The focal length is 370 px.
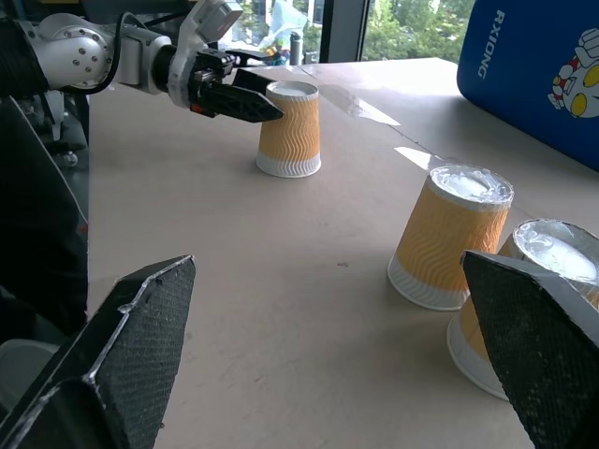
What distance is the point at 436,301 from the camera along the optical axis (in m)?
0.25

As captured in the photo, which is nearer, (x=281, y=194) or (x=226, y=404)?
(x=226, y=404)

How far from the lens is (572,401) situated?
2.45 inches

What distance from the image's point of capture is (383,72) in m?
0.73

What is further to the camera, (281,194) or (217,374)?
(281,194)

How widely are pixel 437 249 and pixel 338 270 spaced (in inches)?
2.89

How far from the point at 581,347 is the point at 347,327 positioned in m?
0.18

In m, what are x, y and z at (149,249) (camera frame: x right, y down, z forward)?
(-0.115, 0.019, 0.289)

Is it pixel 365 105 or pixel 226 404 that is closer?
pixel 226 404

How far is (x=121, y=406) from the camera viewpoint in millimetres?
62

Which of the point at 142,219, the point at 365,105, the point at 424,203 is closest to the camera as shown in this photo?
the point at 424,203

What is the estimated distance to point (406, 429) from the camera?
18.8 cm

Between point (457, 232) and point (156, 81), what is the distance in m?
0.32

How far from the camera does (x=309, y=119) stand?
14.55 inches

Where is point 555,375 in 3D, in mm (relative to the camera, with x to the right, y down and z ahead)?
(47, 27, 66)

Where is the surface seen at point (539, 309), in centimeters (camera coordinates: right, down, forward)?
(4.7, 1.6, 7.1)

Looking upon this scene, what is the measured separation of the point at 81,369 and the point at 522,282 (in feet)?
0.27

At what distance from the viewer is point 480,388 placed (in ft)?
0.68

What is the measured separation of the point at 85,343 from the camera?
0.06 m

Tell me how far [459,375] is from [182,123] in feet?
1.39

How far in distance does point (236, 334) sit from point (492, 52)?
0.56 meters

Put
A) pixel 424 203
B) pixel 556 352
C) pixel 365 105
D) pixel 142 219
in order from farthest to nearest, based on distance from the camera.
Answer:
pixel 365 105 → pixel 142 219 → pixel 424 203 → pixel 556 352

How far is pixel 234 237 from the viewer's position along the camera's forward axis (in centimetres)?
30.5
